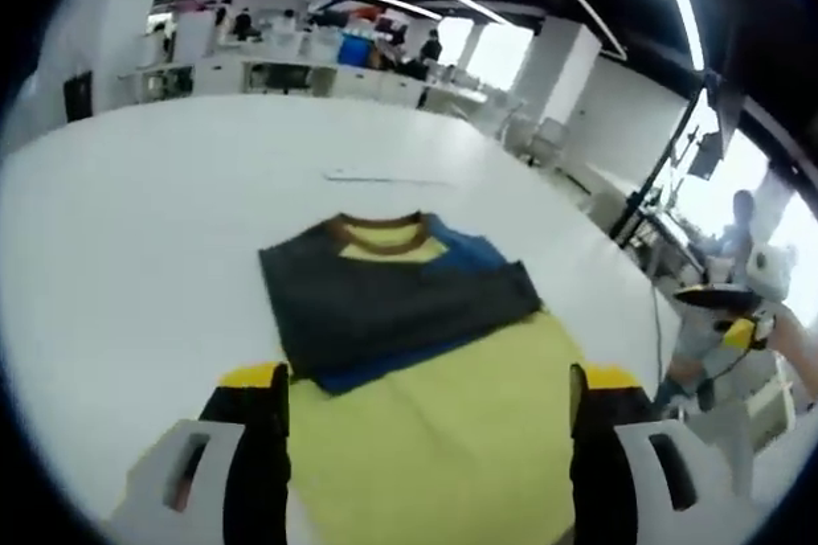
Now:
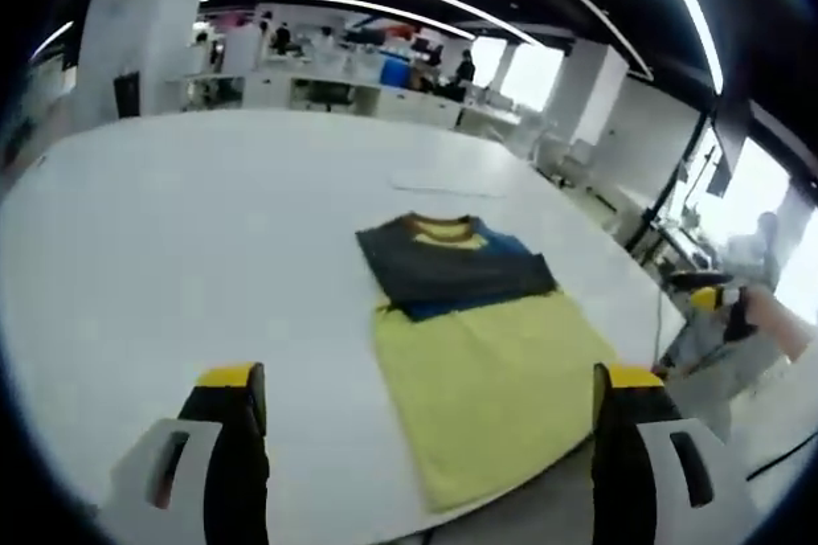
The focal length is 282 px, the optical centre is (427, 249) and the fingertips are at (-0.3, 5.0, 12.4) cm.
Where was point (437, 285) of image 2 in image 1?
[368, 329]
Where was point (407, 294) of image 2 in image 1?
[318, 352]
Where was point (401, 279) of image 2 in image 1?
[313, 326]
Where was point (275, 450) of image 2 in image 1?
out of view
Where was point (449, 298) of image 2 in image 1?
[385, 350]
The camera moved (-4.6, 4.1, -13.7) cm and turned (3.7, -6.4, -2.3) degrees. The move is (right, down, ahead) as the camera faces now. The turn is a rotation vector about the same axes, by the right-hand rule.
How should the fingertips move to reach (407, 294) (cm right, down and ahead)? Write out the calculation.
Same point in image 1: (318, 352)
Lens distortion: too large to triangulate
Estimated depth ~ 35.3 cm
Right of the camera = (x - centre x) * depth / focal length = (407 - 427) * 35.3 / 282 = -2.5 cm
Down from the camera = (y - centre y) * depth / focal length = (294 - 249) * 35.3 / 282 = 5.6 cm
Offset = (right, down, depth) - fingertips = (-2.5, 5.6, 35.3) - (-0.3, 5.0, 12.4) = (-2.2, 0.6, 22.9) cm
Between the fingers? no
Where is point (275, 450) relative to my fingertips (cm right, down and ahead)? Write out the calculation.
Same point in image 1: out of view, so can't triangulate
Estimated depth ~ 16.8 cm
Right of the camera ~ -12.9 cm
Down from the camera ~ 17.3 cm
Offset = (right, down, depth) - fingertips = (-12.9, 17.3, 16.8) - (-0.3, 5.0, 12.4) = (-12.6, 12.3, 4.4) cm
Between the fingers? no
